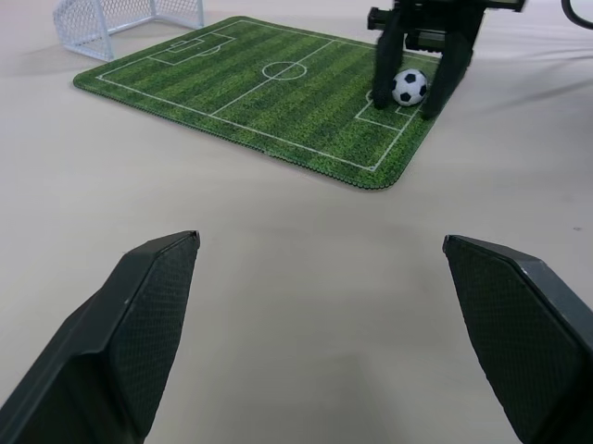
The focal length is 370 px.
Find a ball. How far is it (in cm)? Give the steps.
Position in the image: (408, 88)
Endpoints: (410, 68), (410, 105)
Span in the image = 105 - 68 = 37 px
True span: about 2.3 cm
Depth = focal length * true span / span in the image = 370 * 2.3 / 37 = 23.0 cm
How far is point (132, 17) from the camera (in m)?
0.347
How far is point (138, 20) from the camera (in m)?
0.350
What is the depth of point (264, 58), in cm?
29.1
